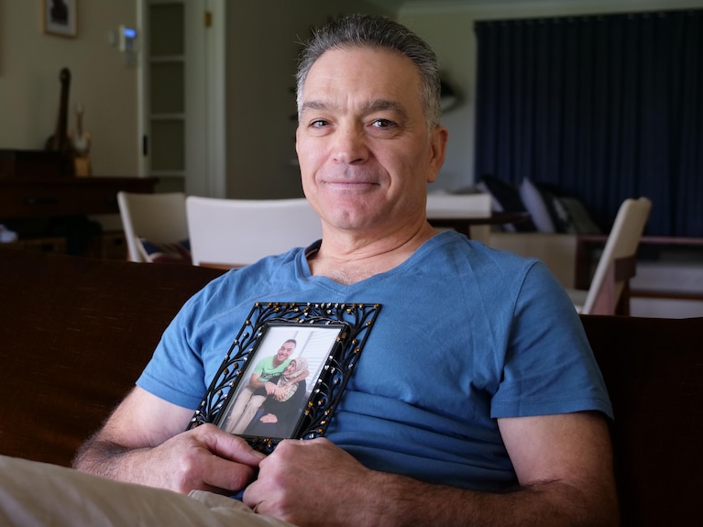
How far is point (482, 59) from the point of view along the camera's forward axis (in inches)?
333

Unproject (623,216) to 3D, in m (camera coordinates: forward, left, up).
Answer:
(2.93, -0.90, 0.15)

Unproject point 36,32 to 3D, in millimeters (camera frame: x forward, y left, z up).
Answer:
(4412, 1563, 1145)

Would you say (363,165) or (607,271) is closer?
(363,165)

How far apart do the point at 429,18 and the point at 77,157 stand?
17.1 feet

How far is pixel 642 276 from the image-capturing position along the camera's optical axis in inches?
221

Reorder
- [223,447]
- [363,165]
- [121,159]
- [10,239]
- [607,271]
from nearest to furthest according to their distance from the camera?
[223,447], [363,165], [607,271], [10,239], [121,159]

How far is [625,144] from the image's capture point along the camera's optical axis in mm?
8061

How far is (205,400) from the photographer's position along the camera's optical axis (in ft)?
4.02

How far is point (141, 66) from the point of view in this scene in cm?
521

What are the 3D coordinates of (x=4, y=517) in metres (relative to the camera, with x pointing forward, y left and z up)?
(0.74, 0.29, -0.21)

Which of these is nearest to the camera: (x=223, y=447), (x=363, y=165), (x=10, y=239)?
(x=223, y=447)

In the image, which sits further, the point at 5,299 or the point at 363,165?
the point at 5,299

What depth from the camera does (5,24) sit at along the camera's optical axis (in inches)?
166

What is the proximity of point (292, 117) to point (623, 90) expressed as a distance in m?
3.38

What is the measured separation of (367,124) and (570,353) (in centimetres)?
44

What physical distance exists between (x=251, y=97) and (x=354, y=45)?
5185 mm

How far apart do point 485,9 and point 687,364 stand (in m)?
7.83

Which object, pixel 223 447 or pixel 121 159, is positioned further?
pixel 121 159

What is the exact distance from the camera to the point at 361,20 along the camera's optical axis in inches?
51.1

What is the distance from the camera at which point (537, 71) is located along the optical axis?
27.3 feet

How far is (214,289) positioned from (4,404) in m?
0.49

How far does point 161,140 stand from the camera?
20.7 feet
